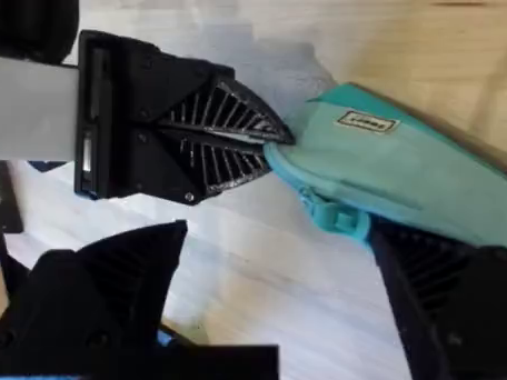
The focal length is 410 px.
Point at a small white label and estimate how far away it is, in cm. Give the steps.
Position in the image: (364, 122)
Edges: (341, 116), (393, 127)
Size in pixels = √((393 − 341)² + (127 − 116)²) = 53 px
Physical size ≈ 3.2 cm
Distance from the camera = focal length × physical size ÷ size in pixels = 410 × 3.2 ÷ 53 = 24.8 cm
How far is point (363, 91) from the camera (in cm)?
27.5
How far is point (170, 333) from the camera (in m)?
0.524
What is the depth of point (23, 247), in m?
0.762
